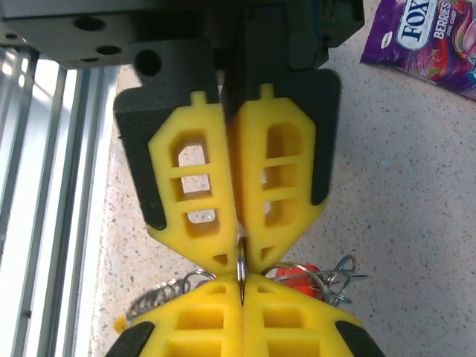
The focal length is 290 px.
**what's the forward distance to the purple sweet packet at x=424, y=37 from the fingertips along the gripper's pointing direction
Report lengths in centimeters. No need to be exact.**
Projected onto the approach axis, the distance from the fingertips to the purple sweet packet at x=424, y=37 comes to 30 centimeters.

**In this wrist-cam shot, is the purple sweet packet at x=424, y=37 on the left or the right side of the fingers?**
The purple sweet packet at x=424, y=37 is positioned to the gripper's right.

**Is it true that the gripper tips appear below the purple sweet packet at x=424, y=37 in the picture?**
Yes.

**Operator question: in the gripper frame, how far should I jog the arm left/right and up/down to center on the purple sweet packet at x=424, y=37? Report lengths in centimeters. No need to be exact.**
Aligning the claw with the purple sweet packet at x=424, y=37 in the gripper frame takes 21 centimeters to the right and 7 centimeters up.

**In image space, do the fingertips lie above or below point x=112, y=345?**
In the picture, the fingertips are above point x=112, y=345.

